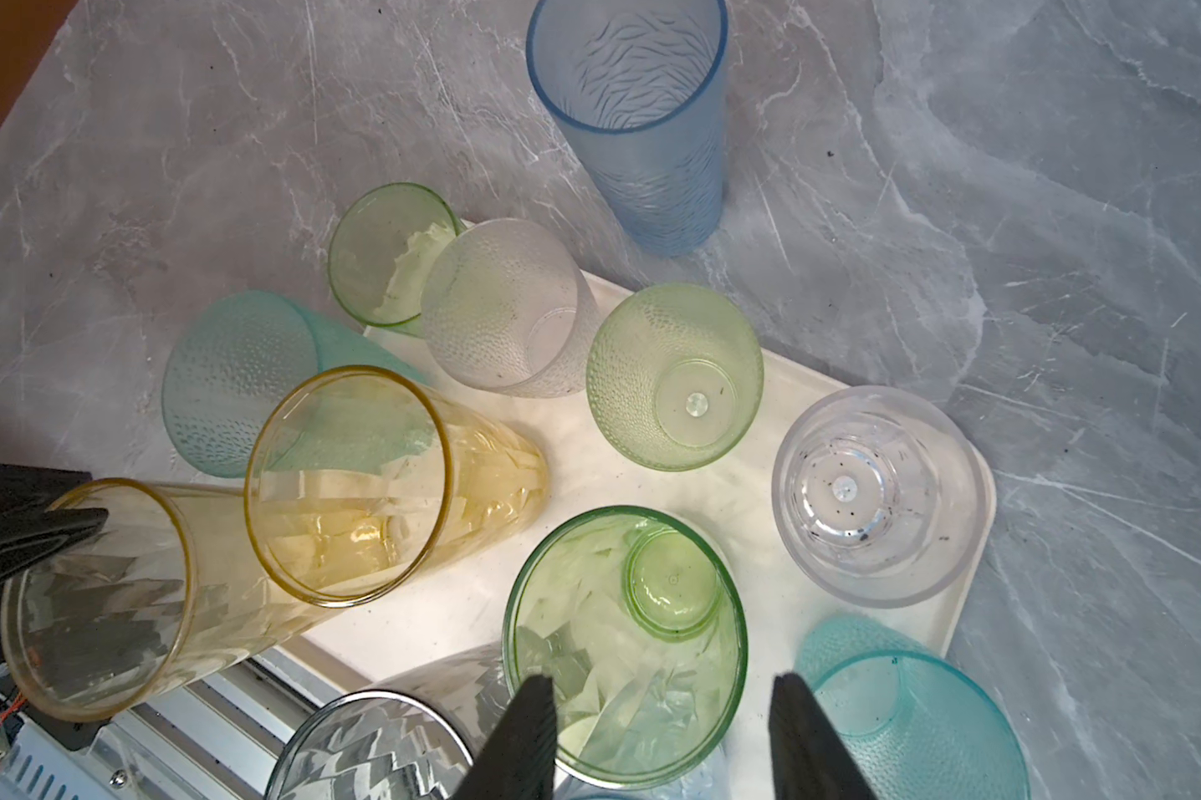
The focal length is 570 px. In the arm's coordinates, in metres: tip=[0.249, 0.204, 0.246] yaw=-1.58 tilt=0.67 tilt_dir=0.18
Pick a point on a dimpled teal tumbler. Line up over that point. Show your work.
Dimpled teal tumbler: at (927, 738)
Spot straight below the gripper: (710, 601)
Gap right in the image ~ 0.072 m
Gap up in the image ~ -0.044 m
Image right, in the arm's axes = (cos(yaw), sin(yaw)) = (cos(-1.58), sin(-1.58)) = (-0.009, -1.000)
Image up, in the arm's axes = (-sin(yaw), cos(yaw)) = (1.000, -0.009)
Move = gap right * image right + gap up * image up = 0.072 * (-0.009, -1.000) + (-0.044) * (1.000, -0.009) = (-0.045, -0.072) m
Target = tip + move = (0.249, 0.204) + (-0.045, -0.072) = (0.204, 0.132) m
Length of the move = sqrt((-0.045)**2 + (-0.072)**2) = 0.085 m
Lined up before moving (within 0.02 m)? 0.085 >= 0.02, so no
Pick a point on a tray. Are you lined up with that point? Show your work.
Tray: at (436, 616)
Spot straight below the gripper: (710, 601)
Gap right in the image ~ -0.174 m
Gap up in the image ~ -0.032 m
Image right, in the arm's axes = (cos(yaw), sin(yaw)) = (cos(-1.58), sin(-1.58)) = (-0.009, -1.000)
Image up, in the arm's axes = (-sin(yaw), cos(yaw)) = (1.000, -0.009)
Move = gap right * image right + gap up * image up = -0.174 * (-0.009, -1.000) + (-0.032) * (1.000, -0.009) = (-0.030, 0.174) m
Target = tip + move = (0.249, 0.204) + (-0.030, 0.174) = (0.219, 0.378) m
Length of the move = sqrt((-0.030)**2 + 0.174**2) = 0.177 m
Lined up (within 0.02 m)? 0.177 >= 0.02, so no
